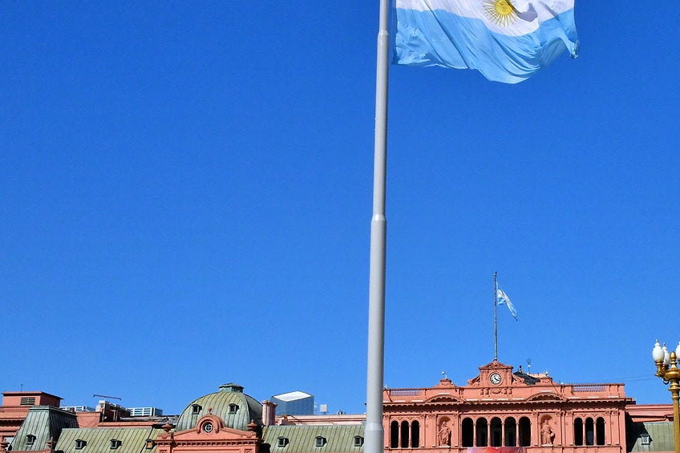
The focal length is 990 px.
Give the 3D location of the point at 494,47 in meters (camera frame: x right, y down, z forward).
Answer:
(3.41, -3.95, 21.57)

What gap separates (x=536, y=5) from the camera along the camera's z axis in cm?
2155

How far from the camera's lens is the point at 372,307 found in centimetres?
1908

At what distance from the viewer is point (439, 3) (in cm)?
2157

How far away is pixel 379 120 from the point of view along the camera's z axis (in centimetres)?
2001

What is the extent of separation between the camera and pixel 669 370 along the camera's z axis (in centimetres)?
3008

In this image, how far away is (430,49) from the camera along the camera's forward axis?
70.1 ft

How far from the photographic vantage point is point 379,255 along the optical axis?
19367mm

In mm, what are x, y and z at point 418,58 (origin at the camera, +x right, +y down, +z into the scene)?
(1717, -3649, 21298)

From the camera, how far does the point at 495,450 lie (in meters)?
75.2

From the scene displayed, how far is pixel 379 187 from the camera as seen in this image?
1973cm

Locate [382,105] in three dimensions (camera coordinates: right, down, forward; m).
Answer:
(0.87, -2.48, 20.16)

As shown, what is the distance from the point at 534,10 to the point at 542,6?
0.67 ft
